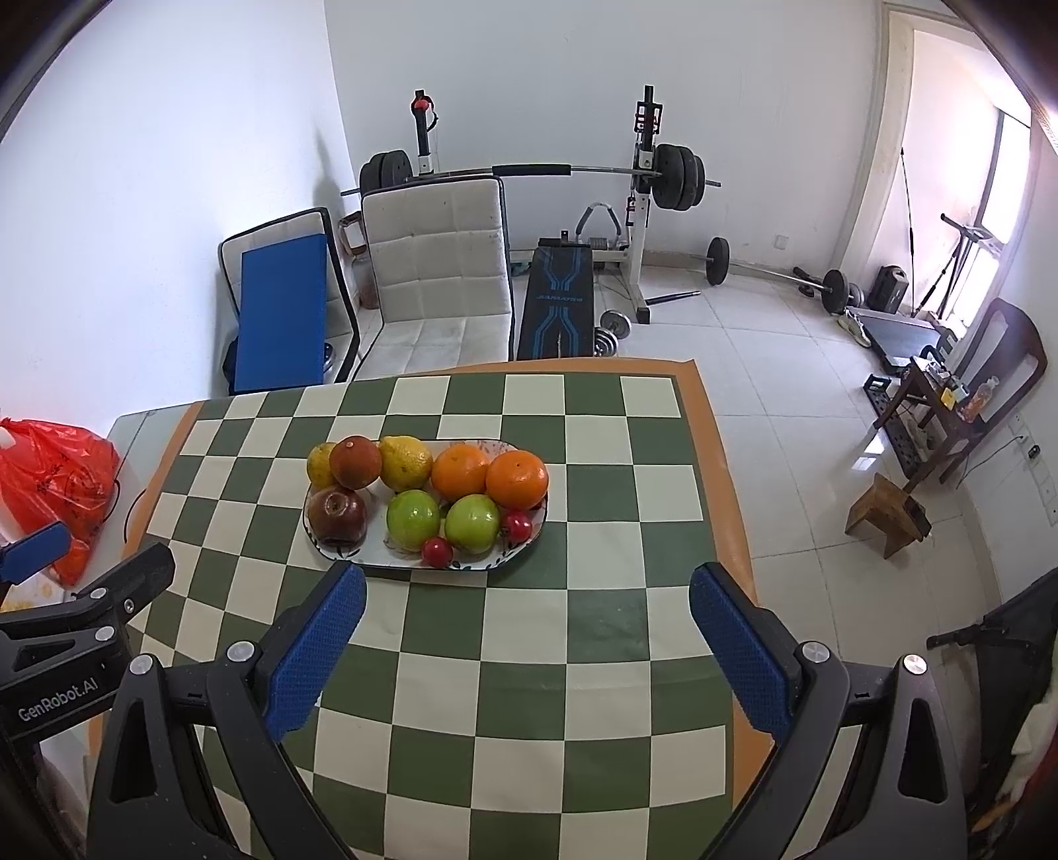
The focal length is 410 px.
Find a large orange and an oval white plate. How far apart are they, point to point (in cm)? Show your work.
Large orange: at (516, 481), depth ≈ 39.3 cm
Oval white plate: at (372, 550), depth ≈ 40.6 cm
Offset in the image plane ≈ 17.3 cm
Depth offset = 40.6 - 39.3 = 1.3 cm
Distance = √(offset in the image plane² + depth offset²) = √(17.3² + 1.3²) = 17.3 cm
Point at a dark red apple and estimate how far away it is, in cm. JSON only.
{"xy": [336, 512], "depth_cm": 37.8}
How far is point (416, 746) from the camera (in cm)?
29.4
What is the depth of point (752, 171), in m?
1.624
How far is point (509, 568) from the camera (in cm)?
40.4
